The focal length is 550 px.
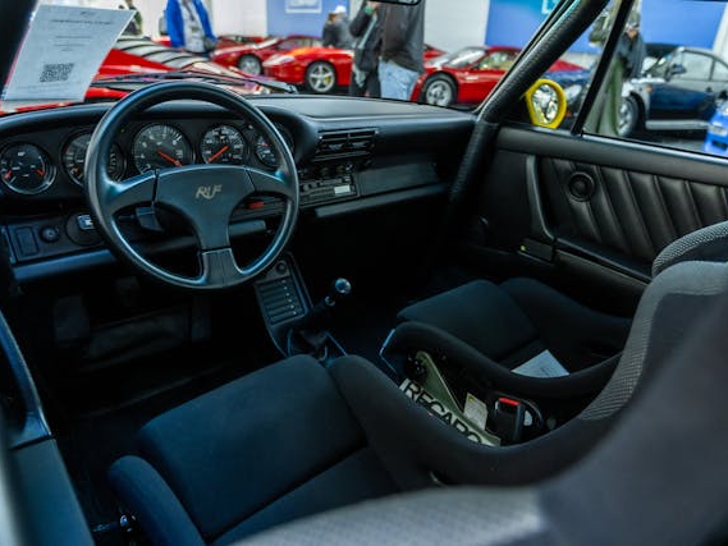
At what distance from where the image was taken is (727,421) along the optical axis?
309 millimetres

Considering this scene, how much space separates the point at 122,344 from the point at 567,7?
200 centimetres

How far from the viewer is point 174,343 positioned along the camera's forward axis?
212cm

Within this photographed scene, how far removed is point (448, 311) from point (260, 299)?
78cm

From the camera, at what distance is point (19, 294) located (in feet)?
4.35

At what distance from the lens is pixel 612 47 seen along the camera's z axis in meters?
2.02

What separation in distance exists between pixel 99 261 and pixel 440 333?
3.41ft

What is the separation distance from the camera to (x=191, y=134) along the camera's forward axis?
5.59 feet

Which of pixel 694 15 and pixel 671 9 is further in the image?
pixel 694 15

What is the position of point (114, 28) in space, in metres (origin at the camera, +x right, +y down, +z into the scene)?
(-0.49, -0.48, 1.09)

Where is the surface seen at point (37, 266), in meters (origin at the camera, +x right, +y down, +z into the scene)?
(-0.92, -0.02, 1.57)

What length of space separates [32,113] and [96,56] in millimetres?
484

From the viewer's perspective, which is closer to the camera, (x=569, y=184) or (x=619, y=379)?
(x=619, y=379)

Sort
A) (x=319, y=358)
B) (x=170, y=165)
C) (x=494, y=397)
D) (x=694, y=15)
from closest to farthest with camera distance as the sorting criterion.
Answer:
1. (x=494, y=397)
2. (x=170, y=165)
3. (x=319, y=358)
4. (x=694, y=15)

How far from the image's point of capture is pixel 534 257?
2.29 meters

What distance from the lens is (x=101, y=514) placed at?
1.61 m

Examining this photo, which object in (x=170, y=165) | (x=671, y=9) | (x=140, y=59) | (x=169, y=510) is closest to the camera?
(x=169, y=510)

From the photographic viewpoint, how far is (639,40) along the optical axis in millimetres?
3782

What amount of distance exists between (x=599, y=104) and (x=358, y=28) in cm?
263

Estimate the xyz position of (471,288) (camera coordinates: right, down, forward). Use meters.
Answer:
(0.38, 0.05, 1.94)

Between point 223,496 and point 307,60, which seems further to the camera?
point 307,60

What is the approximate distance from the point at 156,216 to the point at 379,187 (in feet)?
3.38

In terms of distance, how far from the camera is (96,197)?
127 cm
